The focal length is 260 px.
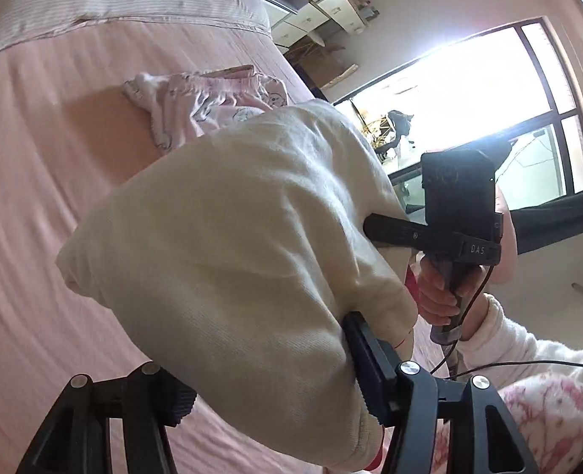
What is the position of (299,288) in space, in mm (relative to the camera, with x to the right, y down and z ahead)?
(2, 16, 78)

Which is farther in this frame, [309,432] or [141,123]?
[141,123]

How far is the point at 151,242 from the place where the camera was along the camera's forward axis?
0.07m

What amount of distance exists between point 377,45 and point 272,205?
7.136 ft

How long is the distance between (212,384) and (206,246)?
1.57 inches

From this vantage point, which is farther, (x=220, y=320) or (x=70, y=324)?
(x=70, y=324)

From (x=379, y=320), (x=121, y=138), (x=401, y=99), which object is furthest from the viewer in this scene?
(x=401, y=99)

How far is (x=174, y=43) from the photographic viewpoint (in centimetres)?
26.2

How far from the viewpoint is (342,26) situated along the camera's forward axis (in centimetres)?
145.4

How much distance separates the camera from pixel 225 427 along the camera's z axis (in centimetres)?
18.3

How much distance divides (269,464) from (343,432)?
211 millimetres

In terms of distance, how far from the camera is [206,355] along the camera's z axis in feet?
0.20

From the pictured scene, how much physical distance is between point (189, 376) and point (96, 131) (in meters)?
0.22

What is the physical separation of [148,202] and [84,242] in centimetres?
2.5

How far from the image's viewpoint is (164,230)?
68mm

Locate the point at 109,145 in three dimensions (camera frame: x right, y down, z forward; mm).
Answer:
(-158, -83, 177)

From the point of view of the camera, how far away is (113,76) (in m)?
0.19

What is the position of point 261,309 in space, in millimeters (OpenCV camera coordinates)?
(-9, 21, 73)

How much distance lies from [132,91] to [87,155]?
88mm

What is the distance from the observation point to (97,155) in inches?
6.56

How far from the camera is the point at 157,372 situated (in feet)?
0.22

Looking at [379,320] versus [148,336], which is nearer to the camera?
[148,336]

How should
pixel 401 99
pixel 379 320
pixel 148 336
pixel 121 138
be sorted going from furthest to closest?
pixel 401 99 > pixel 121 138 > pixel 379 320 > pixel 148 336
